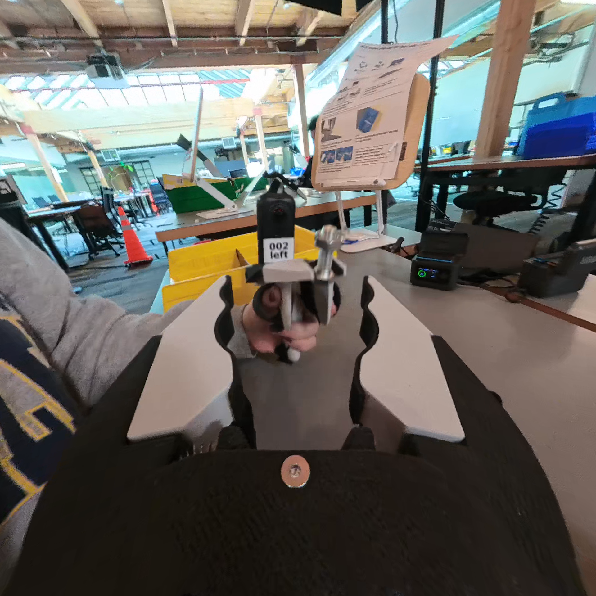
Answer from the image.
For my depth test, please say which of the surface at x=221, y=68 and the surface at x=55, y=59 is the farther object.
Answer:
the surface at x=221, y=68
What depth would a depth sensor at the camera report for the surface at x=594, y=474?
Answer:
0.182 m
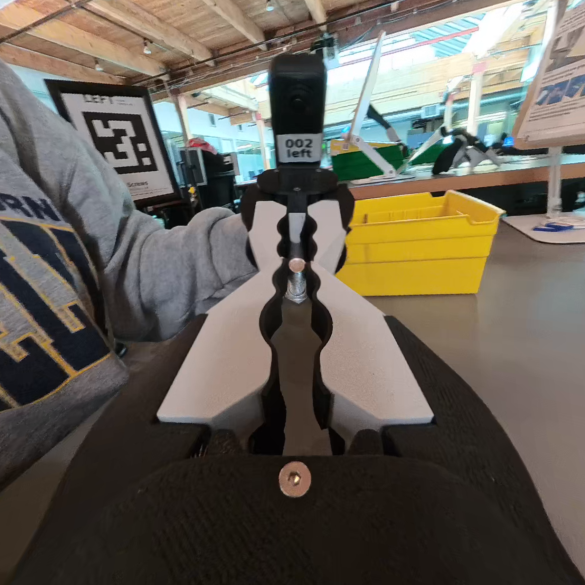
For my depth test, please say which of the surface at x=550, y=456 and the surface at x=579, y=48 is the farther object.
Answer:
the surface at x=579, y=48
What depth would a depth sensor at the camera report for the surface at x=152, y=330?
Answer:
0.362 m
